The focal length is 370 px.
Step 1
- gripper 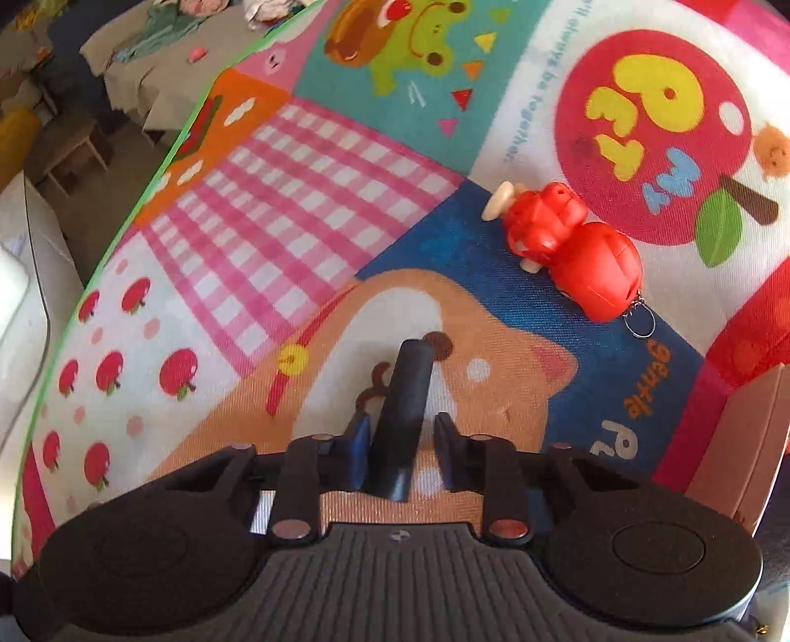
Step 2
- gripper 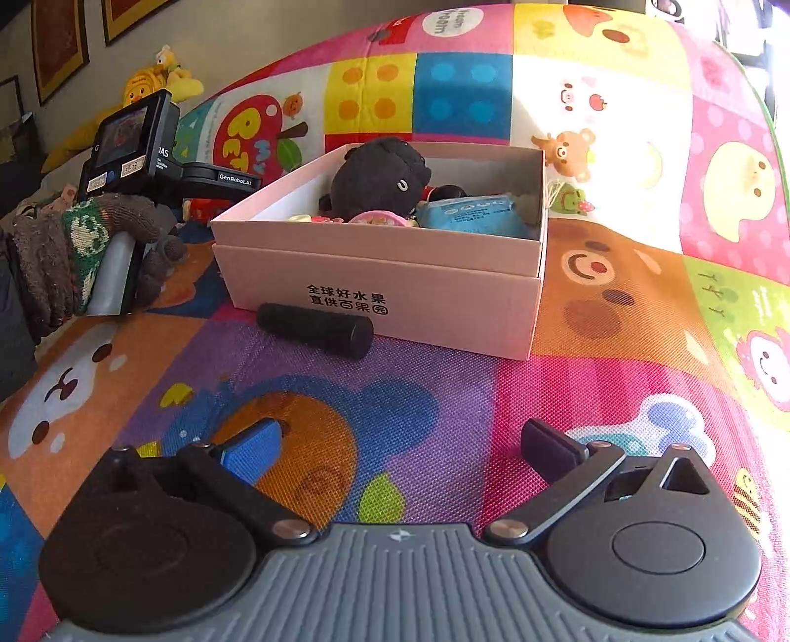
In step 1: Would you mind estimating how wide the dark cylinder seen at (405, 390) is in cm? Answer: 1.7 cm.
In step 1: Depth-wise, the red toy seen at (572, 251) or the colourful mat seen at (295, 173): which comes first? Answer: The red toy.
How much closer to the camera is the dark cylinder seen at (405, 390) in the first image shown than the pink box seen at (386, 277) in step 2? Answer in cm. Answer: 3.1 cm.
